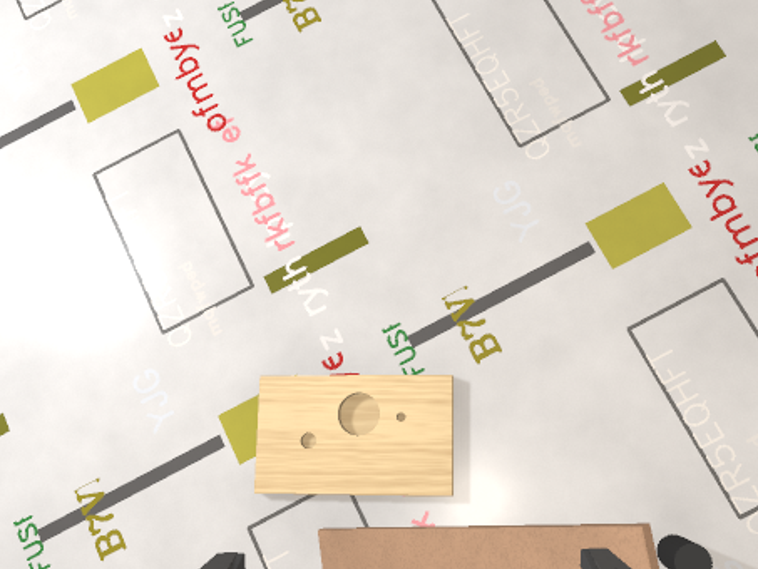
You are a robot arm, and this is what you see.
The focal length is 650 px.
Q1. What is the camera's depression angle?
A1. 74 deg

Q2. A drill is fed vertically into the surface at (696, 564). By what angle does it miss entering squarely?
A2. 0 deg

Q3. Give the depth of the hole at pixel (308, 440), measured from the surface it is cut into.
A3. 0.4 centimetres

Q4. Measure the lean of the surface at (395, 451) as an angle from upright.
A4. 90 deg

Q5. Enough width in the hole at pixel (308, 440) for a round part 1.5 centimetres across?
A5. no

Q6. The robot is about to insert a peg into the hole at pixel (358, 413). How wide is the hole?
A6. 2.4 centimetres

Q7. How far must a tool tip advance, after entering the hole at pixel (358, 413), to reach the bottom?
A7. 0.7 centimetres

